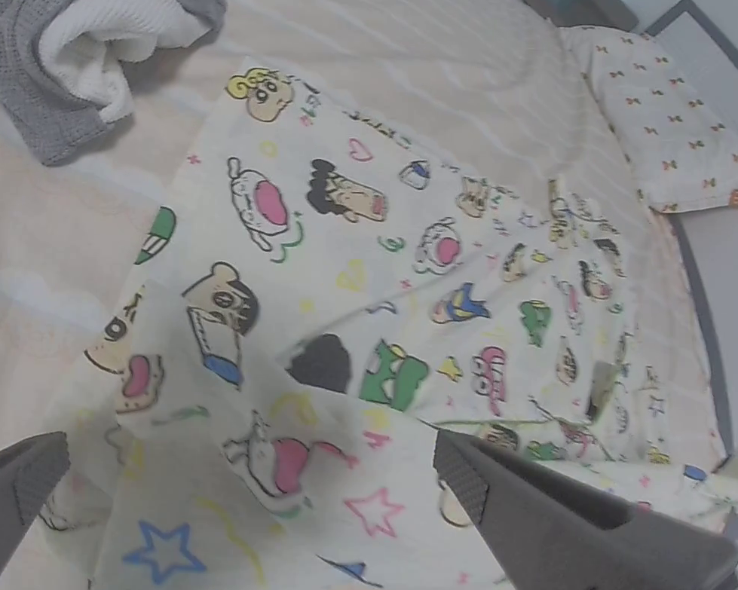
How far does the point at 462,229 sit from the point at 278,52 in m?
0.21

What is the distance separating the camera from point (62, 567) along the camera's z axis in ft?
0.35

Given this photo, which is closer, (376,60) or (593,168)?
(376,60)

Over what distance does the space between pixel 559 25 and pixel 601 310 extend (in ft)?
4.04

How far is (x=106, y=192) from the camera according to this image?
164 mm

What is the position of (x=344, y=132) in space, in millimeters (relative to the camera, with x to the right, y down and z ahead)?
(-14, -118, 275)

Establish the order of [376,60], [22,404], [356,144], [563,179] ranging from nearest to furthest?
[22,404] < [356,144] < [376,60] < [563,179]

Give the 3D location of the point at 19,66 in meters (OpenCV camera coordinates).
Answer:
(-0.158, -0.108, 0.114)

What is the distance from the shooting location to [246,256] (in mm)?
199

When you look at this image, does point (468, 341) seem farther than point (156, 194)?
Yes

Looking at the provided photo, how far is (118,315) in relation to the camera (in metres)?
0.15

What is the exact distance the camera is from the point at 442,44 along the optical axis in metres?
0.48

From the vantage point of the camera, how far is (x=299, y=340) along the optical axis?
0.20 meters

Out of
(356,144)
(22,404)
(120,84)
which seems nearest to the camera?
(22,404)

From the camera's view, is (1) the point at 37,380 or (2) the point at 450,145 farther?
(2) the point at 450,145

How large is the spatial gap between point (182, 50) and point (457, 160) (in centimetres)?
25.7

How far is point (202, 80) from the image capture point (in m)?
0.22

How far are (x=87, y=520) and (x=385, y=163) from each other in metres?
0.28

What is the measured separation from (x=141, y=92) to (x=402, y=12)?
41.2cm

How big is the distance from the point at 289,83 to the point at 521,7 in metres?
1.12

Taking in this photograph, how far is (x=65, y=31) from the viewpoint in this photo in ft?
0.36

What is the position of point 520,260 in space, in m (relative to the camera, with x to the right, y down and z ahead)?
(0.141, -0.029, 0.367)

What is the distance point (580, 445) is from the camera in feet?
1.10
